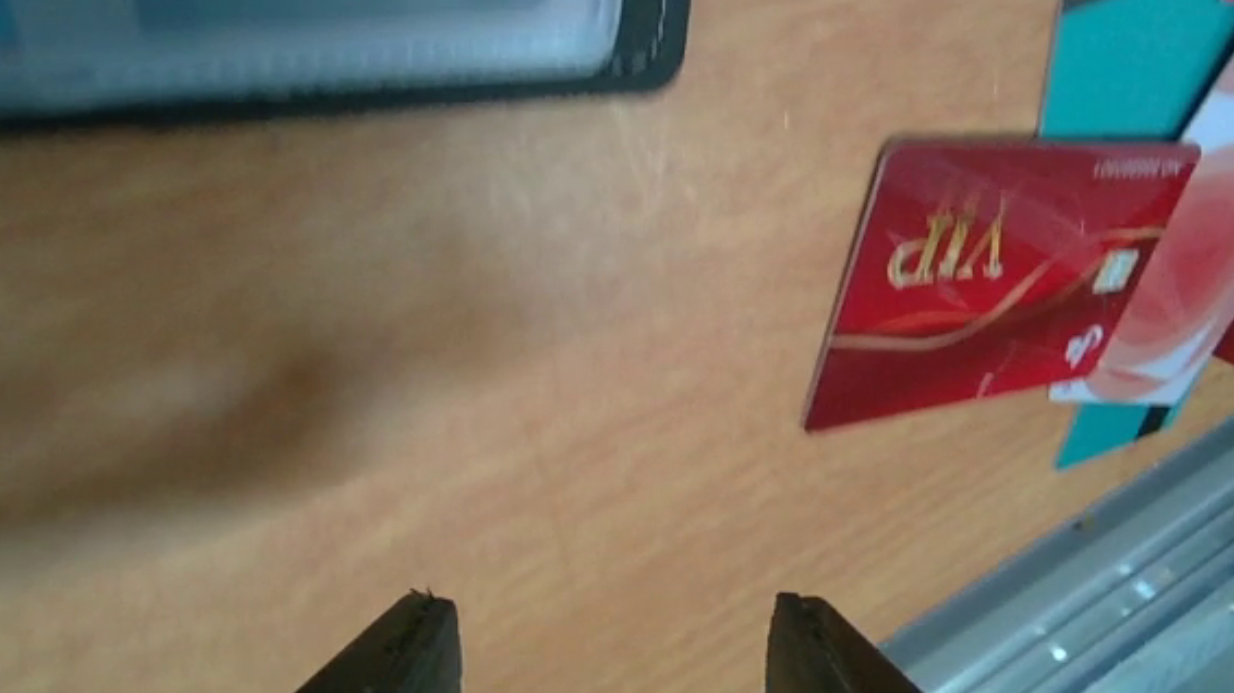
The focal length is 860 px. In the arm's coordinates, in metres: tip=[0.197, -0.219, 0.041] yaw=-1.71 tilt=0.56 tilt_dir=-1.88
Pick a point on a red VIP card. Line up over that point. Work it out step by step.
Red VIP card: pixel (999, 249)
Going straight down, the gripper lands at: (489, 472)
Offset right in the picture ≈ 0.098 m
Offset up in the picture ≈ 0.014 m
Picture right, in the arm's axes = (cos(yaw), sin(yaw)) = (cos(-1.71), sin(-1.71)) = (-0.139, -0.990)
Picture up, in the arm's axes = (-sin(yaw), cos(yaw)) = (0.990, -0.139)
Move = offset right × picture right + offset up × picture up = 0.098 × (-0.139, -0.990) + 0.014 × (0.990, -0.139) = (0.000, -0.099) m
Goal = tip + move = (0.197, -0.219) + (0.000, -0.099) = (0.197, -0.318) m
Distance to move = √(0.000² + (-0.099)²) = 0.099 m
Already lined up (within 0.02 m)? 0.099 ≥ 0.02, so no
